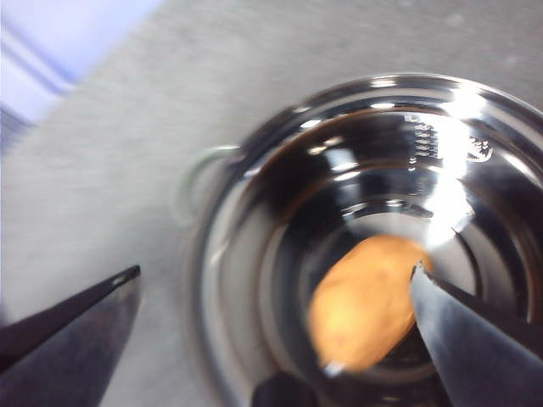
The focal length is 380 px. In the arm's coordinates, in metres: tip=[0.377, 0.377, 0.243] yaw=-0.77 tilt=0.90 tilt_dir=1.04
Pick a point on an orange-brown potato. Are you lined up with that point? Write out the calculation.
Orange-brown potato: pixel (361, 309)
Spot straight below the gripper: (332, 334)
Error right in the picture ≈ 0.019 m
Error up in the picture ≈ 0.012 m
Picture right, in the arm's axes = (cos(yaw), sin(yaw)) = (cos(-0.77), sin(-0.77)) = (0.718, -0.696)
Picture up, in the arm's axes = (-sin(yaw), cos(yaw)) = (0.696, 0.718)
Move = error right × picture right + error up × picture up = 0.019 × (0.718, -0.696) + 0.012 × (0.696, 0.718) = (0.022, -0.005) m
Goal = tip + move = (0.377, 0.377) + (0.022, -0.005) = (0.399, 0.372) m
Length of the move = √(0.022² + (-0.005)²) = 0.023 m
Lined up (within 0.02 m)? 0.023 ≥ 0.02, so no
